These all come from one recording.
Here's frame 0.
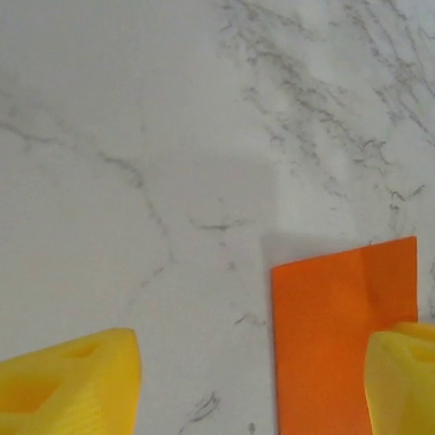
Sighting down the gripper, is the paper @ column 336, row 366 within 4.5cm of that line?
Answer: Nope
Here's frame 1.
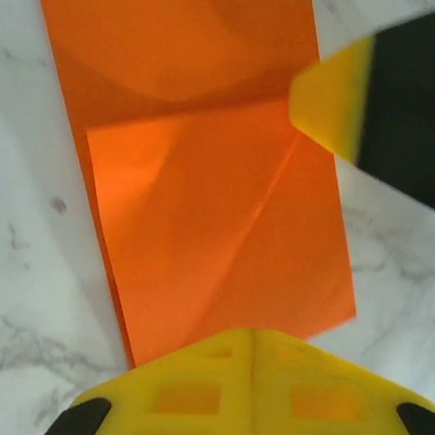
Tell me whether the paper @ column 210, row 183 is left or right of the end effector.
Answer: left
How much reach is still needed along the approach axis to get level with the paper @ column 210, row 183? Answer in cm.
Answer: 7.2
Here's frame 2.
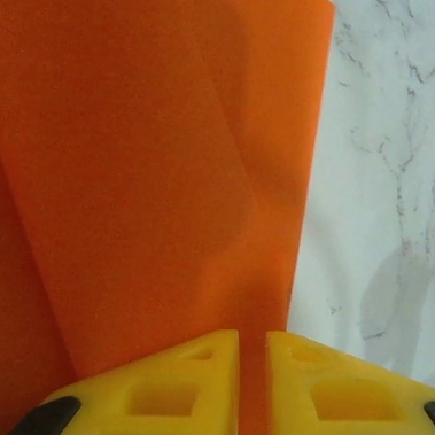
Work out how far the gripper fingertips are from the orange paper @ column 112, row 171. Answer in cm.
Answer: 5.0
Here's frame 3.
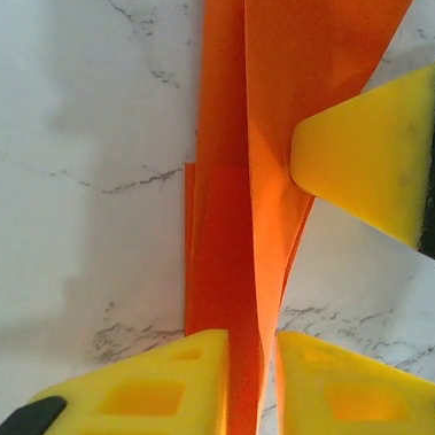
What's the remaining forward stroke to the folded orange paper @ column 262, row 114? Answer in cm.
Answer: 4.0
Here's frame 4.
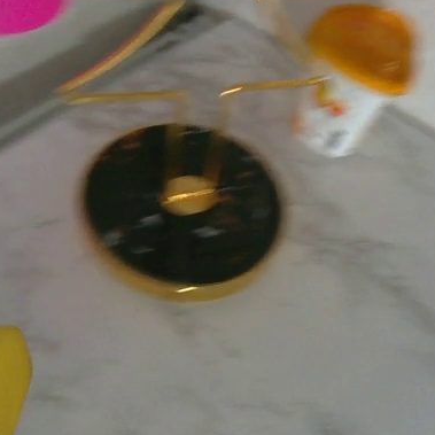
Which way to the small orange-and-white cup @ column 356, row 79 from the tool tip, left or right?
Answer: right
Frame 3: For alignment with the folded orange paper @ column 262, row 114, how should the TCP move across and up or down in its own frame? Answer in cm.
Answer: right 0.2; up 4.0
